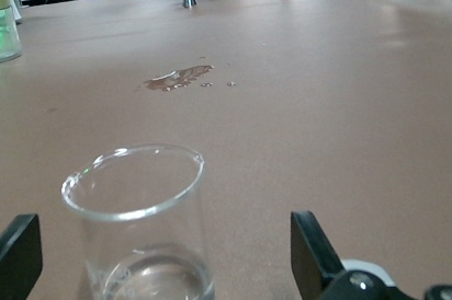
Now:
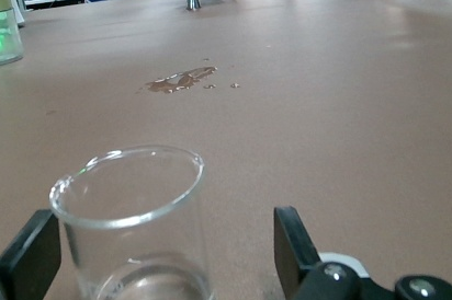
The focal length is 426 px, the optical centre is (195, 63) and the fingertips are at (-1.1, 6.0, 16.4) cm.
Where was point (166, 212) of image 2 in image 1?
[169, 207]
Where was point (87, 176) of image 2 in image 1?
[94, 173]
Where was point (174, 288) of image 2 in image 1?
[176, 277]
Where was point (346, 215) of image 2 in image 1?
[337, 209]
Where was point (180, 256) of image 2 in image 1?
[181, 247]
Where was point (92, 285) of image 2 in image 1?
[101, 272]
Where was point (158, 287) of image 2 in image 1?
[161, 276]
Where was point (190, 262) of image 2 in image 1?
[190, 252]
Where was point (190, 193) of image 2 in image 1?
[191, 189]
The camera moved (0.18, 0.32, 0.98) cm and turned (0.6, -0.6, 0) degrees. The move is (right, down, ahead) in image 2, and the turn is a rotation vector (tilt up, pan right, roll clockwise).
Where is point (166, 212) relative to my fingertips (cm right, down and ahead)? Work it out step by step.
Match in image 1: (169, 207)
Lens distortion: small
With the camera's turn undone = (169, 207) rotated by (-0.6, 0.6, 0) degrees = (173, 212)
Parallax in x = 173 - 166 = 7 px, too small to triangulate
Depth by eye ≈ 14.4 cm
Right of the camera = (x - centre x) · depth / focal length = (166 - 195) · 14.4 / 426 = -1.0 cm
Down from the camera = (y - centre y) · depth / focal length = (212 - 63) · 14.4 / 426 = 5.0 cm
Offset = (right, down, depth) - fingertips = (-1.0, 5.0, 14.4) - (-1.1, 6.0, 16.4) = (0.1, -1.0, -2.0) cm
Between the fingers? maybe
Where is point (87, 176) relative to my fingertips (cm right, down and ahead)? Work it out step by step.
Match in image 1: (94, 173)
Lens distortion: small, but there's too little parallax to triangulate reliably
Depth by eye ≈ 15.6 cm
Right of the camera = (x - centre x) · depth / focal length = (87 - 195) · 15.6 / 426 = -4.0 cm
Down from the camera = (y - centre y) · depth / focal length = (176 - 63) · 15.6 / 426 = 4.1 cm
Offset = (right, down, depth) - fingertips = (-4.0, 4.1, 15.6) - (-1.1, 6.0, 16.4) = (-2.9, -1.9, -0.8) cm
Between the fingers? no
